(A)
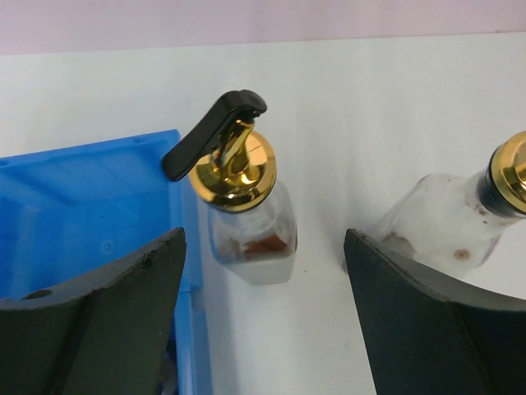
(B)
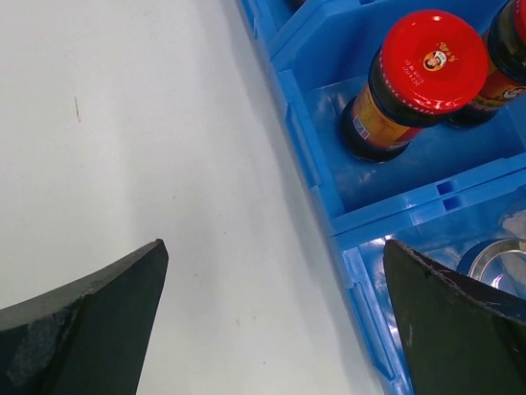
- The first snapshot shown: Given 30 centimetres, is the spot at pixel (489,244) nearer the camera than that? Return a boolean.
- true
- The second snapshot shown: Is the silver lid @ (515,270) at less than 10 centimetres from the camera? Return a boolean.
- false
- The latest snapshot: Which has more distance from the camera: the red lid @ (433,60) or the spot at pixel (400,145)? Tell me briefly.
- The spot at pixel (400,145), by depth.
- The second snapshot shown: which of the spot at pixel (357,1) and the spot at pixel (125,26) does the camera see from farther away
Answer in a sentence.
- My answer is the spot at pixel (125,26).
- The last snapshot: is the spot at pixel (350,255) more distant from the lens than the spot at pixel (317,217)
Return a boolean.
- false
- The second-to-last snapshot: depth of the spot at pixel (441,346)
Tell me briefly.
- 7 centimetres from the camera.
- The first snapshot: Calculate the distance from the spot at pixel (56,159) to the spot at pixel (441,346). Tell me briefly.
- 35 centimetres or so.
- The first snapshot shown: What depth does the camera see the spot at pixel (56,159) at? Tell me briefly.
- Estimated at 31 centimetres.
